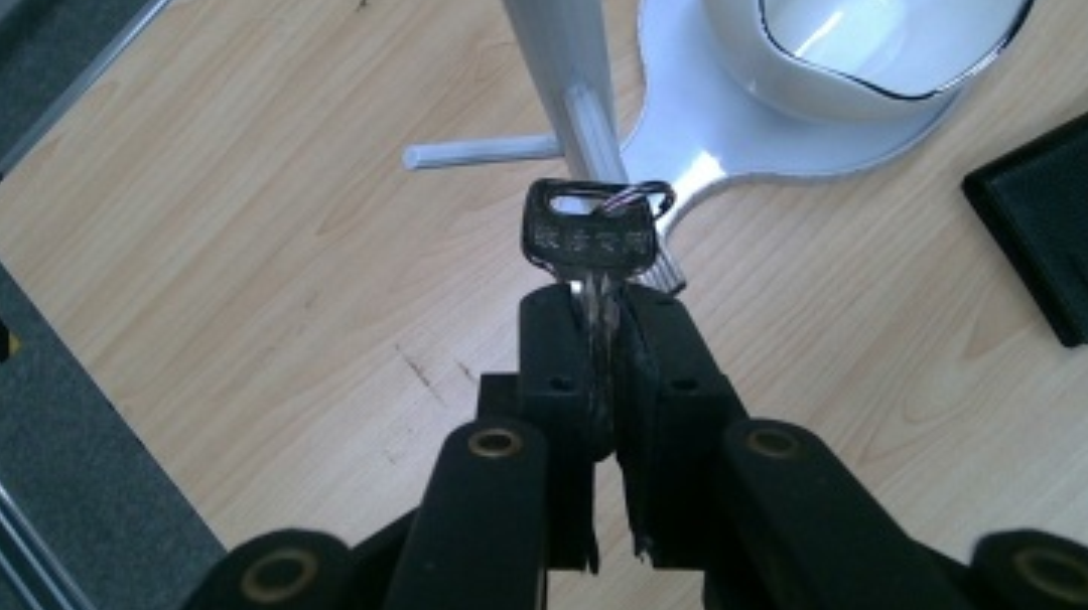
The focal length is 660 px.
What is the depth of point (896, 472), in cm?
31.4
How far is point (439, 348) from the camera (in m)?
0.357
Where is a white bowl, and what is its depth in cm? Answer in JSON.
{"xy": [859, 22], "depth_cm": 32.2}
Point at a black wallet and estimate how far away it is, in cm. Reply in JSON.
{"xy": [1068, 197], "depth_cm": 29.9}
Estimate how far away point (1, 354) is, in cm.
112.6
